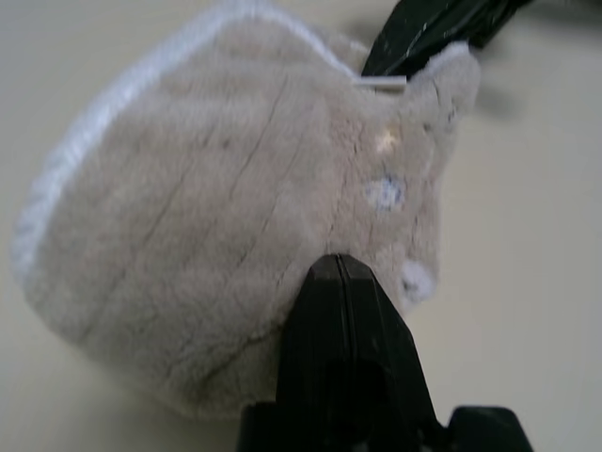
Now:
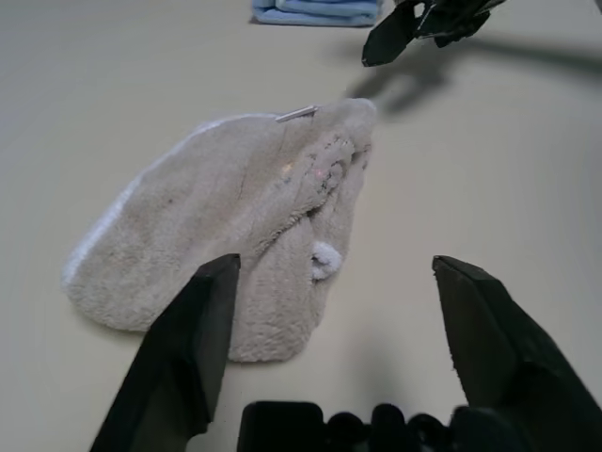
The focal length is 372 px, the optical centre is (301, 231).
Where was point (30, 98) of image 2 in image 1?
out of view
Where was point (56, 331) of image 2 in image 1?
[14, 382]
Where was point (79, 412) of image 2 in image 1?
out of view
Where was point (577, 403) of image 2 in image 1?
on the gripper
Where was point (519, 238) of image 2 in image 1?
out of view
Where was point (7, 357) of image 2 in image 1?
out of view
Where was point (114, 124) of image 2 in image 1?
[85, 54]
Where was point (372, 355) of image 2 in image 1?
hidden
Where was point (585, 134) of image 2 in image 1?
out of view
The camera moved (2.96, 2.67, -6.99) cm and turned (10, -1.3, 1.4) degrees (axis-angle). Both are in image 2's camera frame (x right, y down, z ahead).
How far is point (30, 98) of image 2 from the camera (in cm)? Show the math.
Match in image 1: out of view, so can't triangulate
Depth: about 37.6 cm
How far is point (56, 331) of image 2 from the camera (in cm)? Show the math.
Match in image 1: (14, 382)
Lens distortion: small
With the camera's turn undone = (14, 382) rotated by (-10, 1.3, -1.4) degrees = (6, 468)
Disparity in y = 468 - 331 = 137 px
Pixels from centre = 468 - 231 = 237 px
Depth = (focal length * move down - pixels from centre * move ahead) / disparity = (372 * 2.67 - 237 * (-6.99)) / 137 = (993.24 - (-1656.63)) / 137 = 2649.87 / 137 = 19.3 cm
